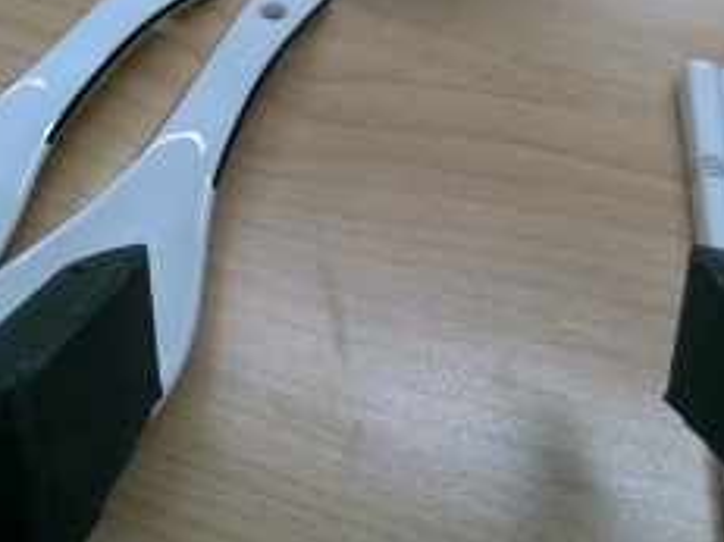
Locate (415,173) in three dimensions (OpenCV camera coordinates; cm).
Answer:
(1.2, -2.2, 15.1)

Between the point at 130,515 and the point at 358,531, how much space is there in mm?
40

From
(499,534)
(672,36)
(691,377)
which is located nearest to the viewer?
(691,377)

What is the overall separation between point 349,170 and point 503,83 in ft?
0.147

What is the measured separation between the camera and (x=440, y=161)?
152 millimetres

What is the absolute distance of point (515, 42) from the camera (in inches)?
6.62

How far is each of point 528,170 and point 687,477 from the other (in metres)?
0.069

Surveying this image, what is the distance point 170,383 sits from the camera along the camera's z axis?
0.112 m

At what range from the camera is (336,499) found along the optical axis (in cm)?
12.0

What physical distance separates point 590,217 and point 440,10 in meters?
0.068

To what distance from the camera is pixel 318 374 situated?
13.0 cm

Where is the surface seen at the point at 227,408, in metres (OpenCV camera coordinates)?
(-0.025, 0.026, 0.127)

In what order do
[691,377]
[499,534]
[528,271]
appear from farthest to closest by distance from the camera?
[528,271] > [499,534] > [691,377]

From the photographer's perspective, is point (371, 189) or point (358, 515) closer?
point (358, 515)

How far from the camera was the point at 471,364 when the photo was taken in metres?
0.131

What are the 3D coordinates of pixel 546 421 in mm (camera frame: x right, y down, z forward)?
(34, 28, 127)

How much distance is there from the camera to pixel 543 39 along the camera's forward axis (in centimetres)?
16.9

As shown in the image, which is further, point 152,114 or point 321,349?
point 152,114

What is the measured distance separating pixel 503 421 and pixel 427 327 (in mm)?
23

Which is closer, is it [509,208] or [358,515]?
[358,515]

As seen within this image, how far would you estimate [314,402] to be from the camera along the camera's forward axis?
12.8 cm

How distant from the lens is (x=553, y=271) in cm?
14.0
